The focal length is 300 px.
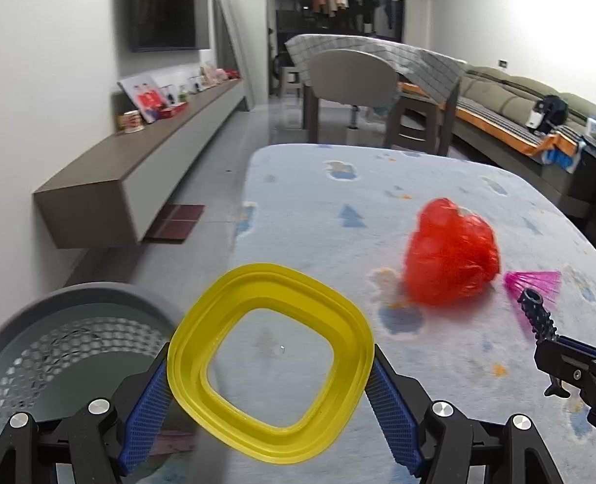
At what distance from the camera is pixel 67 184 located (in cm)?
61.6

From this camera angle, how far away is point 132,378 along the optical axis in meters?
0.079

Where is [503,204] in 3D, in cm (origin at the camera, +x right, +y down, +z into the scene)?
(39.7, -8.0, 47.6)

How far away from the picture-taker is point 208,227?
3.747 feet

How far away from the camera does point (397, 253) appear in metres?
0.330

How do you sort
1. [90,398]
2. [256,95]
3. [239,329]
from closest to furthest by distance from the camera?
[239,329] → [90,398] → [256,95]

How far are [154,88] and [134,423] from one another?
1.519 metres

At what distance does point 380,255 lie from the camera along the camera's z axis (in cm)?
32.5

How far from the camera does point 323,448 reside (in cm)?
8.4

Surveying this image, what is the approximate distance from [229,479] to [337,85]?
4.145 ft

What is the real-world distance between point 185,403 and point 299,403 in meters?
0.121

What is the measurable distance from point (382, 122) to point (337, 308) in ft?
10.481

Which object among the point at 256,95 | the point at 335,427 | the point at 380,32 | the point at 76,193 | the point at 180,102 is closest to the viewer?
the point at 335,427

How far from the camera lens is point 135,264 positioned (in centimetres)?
95.1

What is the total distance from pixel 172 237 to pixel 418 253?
1009 millimetres

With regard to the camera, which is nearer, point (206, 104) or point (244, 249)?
point (244, 249)

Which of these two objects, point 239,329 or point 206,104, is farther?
point 206,104

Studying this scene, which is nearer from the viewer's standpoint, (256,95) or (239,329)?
(239,329)

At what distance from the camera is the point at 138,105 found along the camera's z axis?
3.405ft

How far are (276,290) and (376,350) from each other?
0.049 metres

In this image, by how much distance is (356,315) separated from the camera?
11.7 centimetres

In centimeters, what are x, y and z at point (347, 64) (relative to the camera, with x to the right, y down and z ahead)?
(20.3, -68.9, 100.8)

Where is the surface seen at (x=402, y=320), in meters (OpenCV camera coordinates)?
(0.095, 0.068, 0.250)
